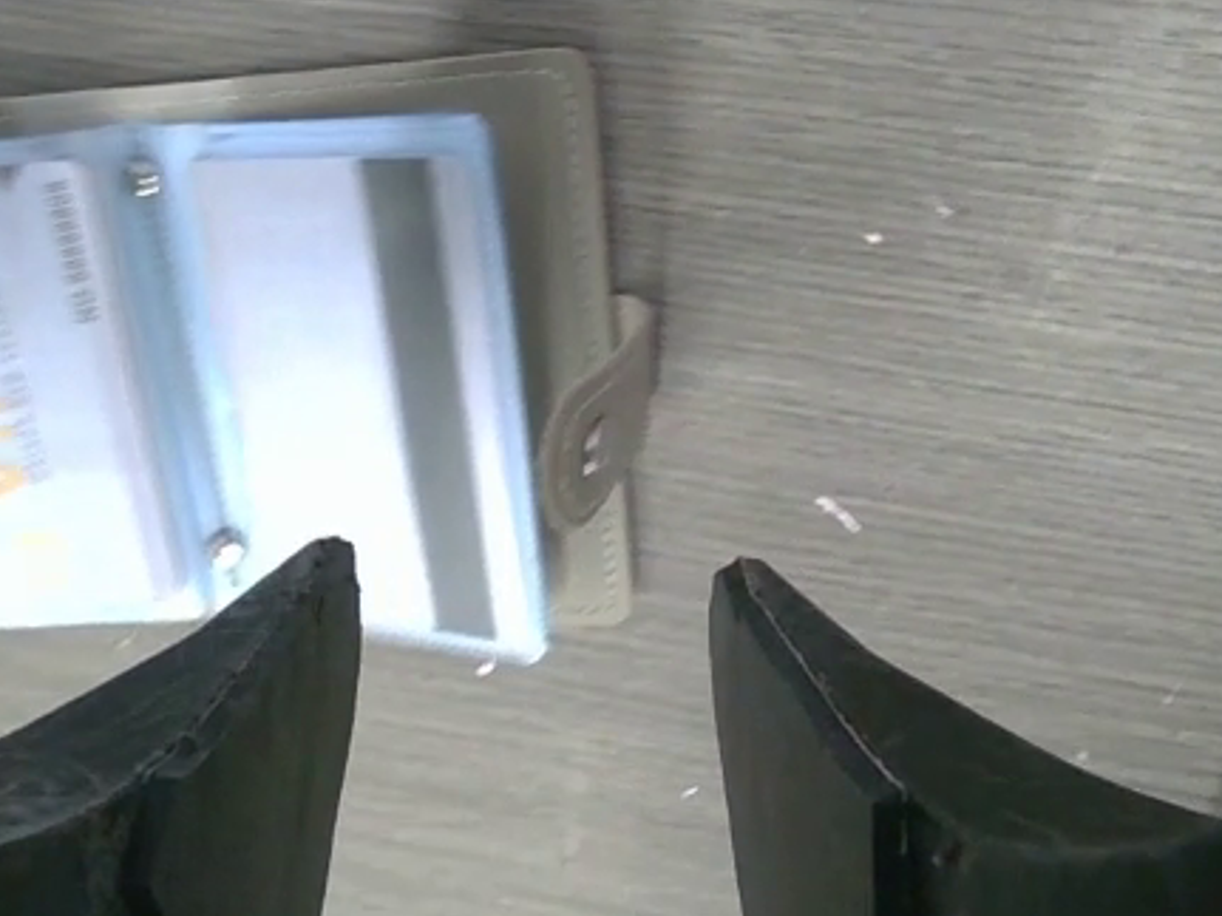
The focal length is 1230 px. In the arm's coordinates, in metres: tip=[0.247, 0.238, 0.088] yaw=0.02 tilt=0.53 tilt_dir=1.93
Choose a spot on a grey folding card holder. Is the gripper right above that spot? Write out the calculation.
Grey folding card holder: at (335, 222)
Spot straight below the gripper: (612, 398)
Offset right in the picture ≈ -0.044 m
Offset up in the picture ≈ 0.030 m
Picture right, in the arm's axes = (cos(yaw), sin(yaw)) = (cos(0.02), sin(0.02)) = (1.000, 0.020)
Picture up, in the arm's axes = (-sin(yaw), cos(yaw)) = (-0.020, 1.000)
Move = offset right * picture right + offset up * picture up = -0.044 * (1.000, 0.020) + 0.030 * (-0.020, 1.000) = (-0.045, 0.029) m
New position = tip + move = (0.247, 0.238) + (-0.045, 0.029) = (0.202, 0.267) m
Distance to move = sqrt((-0.045)^2 + 0.029^2) = 0.054 m
Lined up (within 0.02 m)? 0.054 >= 0.02, so no
